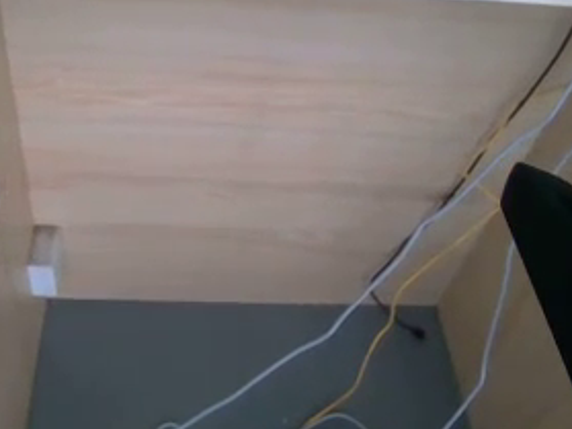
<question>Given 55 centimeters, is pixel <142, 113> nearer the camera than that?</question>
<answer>No</answer>
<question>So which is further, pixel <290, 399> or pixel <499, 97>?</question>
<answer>Pixel <290, 399></answer>
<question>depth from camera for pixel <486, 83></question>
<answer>Roughly 98.3 centimeters</answer>
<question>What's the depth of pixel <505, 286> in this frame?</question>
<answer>Roughly 115.4 centimeters</answer>
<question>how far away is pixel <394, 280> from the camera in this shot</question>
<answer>Roughly 130.6 centimeters</answer>
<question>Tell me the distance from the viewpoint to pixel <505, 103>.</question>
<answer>Roughly 101.4 centimeters</answer>
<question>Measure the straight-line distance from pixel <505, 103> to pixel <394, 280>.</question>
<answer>Roughly 41.9 centimeters</answer>
